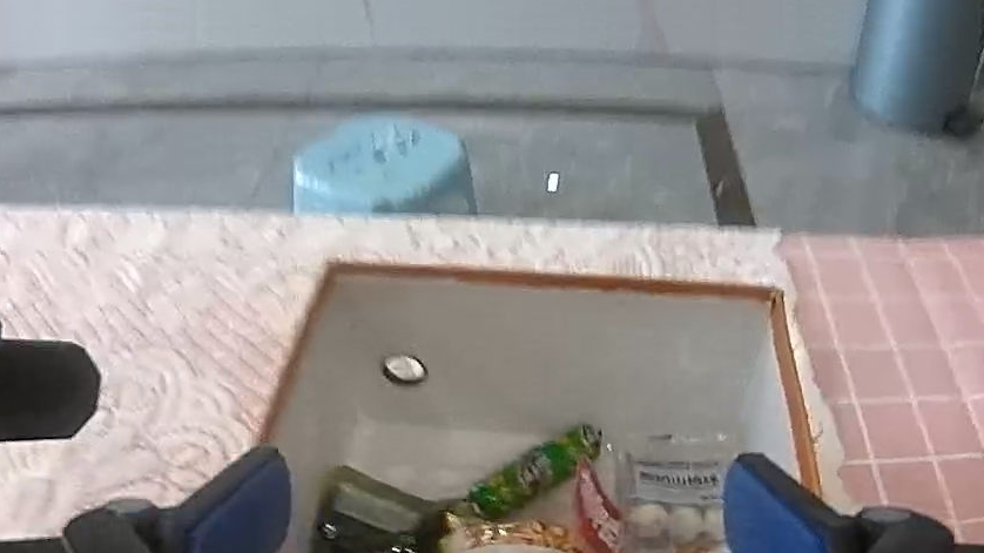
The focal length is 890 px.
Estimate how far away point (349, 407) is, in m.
0.45
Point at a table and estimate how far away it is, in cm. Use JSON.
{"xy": [54, 289], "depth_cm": 56.8}
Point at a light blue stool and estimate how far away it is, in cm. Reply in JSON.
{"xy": [383, 172], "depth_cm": 116.8}
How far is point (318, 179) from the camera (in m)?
1.16
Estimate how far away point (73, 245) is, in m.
0.61
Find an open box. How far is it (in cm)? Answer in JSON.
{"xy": [563, 357], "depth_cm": 43.4}
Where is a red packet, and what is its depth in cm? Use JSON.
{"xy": [606, 547], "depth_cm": 35.4}
